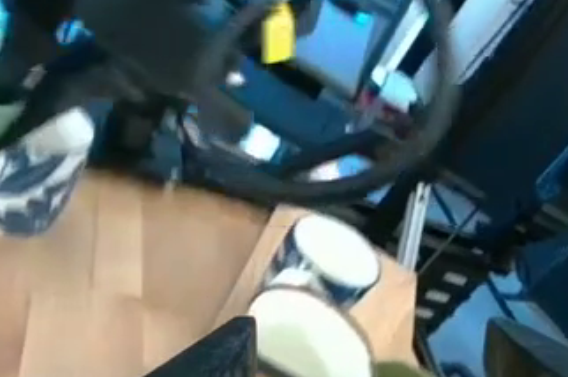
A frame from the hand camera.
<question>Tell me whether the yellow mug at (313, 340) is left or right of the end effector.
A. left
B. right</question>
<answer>A. left</answer>
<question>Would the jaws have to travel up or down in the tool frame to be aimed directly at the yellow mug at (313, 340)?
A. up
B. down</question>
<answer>B. down</answer>
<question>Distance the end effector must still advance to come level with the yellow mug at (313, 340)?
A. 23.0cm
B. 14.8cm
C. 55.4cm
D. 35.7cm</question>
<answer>A. 23.0cm</answer>
